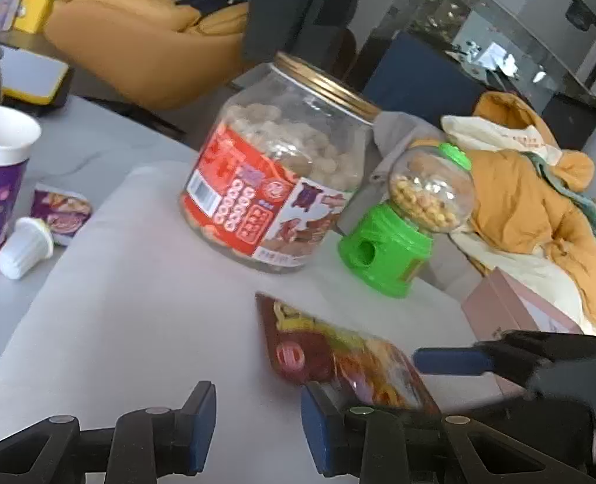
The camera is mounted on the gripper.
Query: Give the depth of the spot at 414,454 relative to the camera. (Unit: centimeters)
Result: 8.6 cm
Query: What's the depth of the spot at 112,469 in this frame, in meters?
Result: 0.067 m
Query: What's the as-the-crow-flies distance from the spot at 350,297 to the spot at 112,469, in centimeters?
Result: 30.0 cm
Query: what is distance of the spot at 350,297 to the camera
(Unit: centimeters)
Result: 35.7 cm
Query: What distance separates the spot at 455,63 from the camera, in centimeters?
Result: 148.9 cm
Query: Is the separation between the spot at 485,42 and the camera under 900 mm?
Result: No
